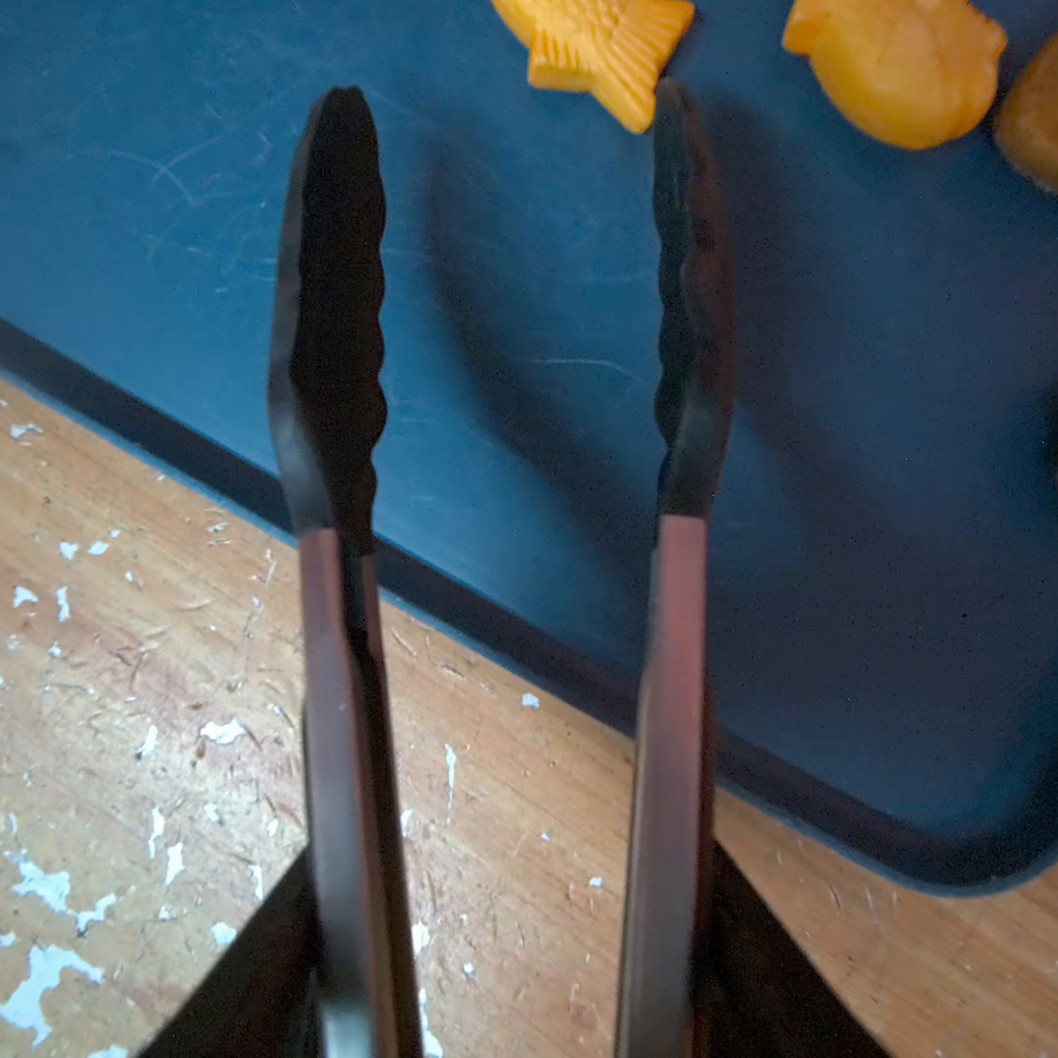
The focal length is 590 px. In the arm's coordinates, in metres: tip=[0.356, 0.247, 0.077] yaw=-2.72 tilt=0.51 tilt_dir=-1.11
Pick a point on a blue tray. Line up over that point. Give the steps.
Blue tray: at (28, 163)
Going straight down, the gripper lands at: (521, 732)
Error right in the picture ≈ -0.130 m
Error up in the picture ≈ 0.140 m
Picture right, in the arm's axes = (cos(yaw), sin(yaw)) = (cos(-2.72), sin(-2.72)) = (-0.912, -0.409)
Picture up, in the arm's axes = (-sin(yaw), cos(yaw)) = (0.409, -0.912)
Move = error right × picture right + error up × picture up = -0.130 × (-0.912, -0.409) + 0.140 × (0.409, -0.912) = (0.176, -0.075) m
Target = tip + move = (0.356, 0.247) + (0.176, -0.075) = (0.532, 0.172) m
Length of the move = √(0.176² + (-0.075)²) = 0.191 m
Lined up to begin with (within 0.02 m)? 0.191 ≥ 0.02, so no
